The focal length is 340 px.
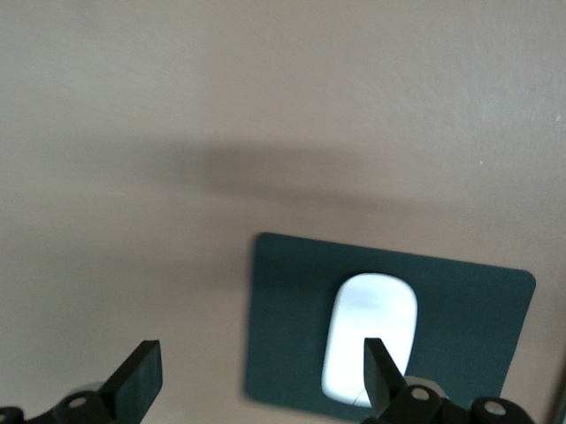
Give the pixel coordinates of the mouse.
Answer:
(370,332)

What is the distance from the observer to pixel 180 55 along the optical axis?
9.28 inches

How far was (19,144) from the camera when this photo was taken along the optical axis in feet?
0.903

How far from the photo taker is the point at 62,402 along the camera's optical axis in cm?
10.4

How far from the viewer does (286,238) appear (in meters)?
0.259

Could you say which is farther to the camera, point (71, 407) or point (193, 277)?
point (193, 277)

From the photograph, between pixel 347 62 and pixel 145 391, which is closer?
pixel 145 391

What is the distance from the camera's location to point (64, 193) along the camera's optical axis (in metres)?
0.281

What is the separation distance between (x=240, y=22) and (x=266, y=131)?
0.072 meters

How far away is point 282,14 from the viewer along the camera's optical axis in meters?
0.218

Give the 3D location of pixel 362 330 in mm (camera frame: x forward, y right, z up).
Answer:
(263, 59, -89)

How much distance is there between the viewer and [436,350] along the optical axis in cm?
26.3

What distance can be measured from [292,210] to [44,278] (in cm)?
23.8

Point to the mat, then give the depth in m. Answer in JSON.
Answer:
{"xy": [283, 328], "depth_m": 0.281}

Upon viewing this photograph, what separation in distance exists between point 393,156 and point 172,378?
27.3 cm

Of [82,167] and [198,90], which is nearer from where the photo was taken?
[198,90]

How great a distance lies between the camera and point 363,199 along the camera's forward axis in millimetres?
241

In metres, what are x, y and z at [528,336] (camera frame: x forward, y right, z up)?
(0.248, 0.177, -0.088)

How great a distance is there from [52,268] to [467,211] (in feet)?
1.125
